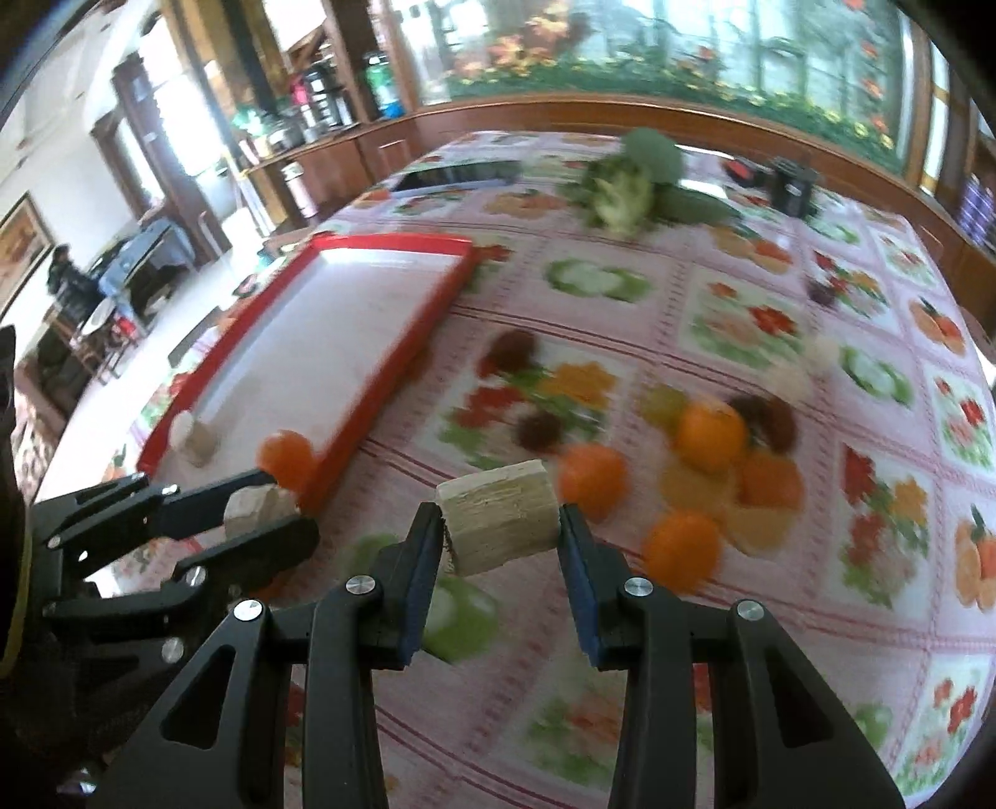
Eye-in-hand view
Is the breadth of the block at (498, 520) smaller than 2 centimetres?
no
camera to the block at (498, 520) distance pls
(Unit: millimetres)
I'd say 111 millimetres.
